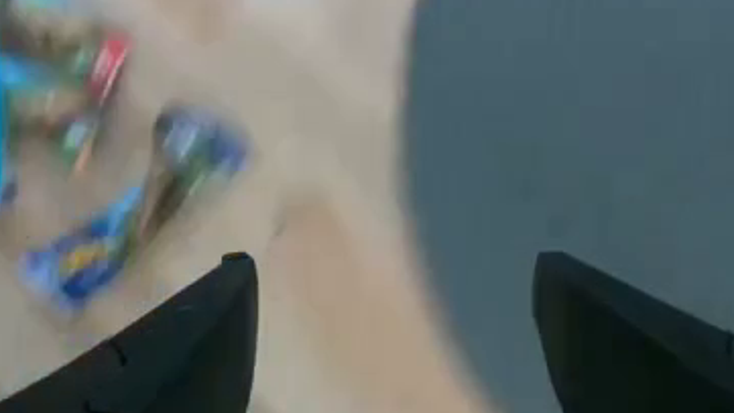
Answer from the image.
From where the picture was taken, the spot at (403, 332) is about 27.7 cm away.
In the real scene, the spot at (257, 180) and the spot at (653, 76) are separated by 17.0 cm, point to point.
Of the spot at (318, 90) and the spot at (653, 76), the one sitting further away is the spot at (318, 90).
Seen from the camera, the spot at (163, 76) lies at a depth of 32.2 cm.
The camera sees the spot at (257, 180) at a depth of 30.3 cm.
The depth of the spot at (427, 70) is 27.0 cm.
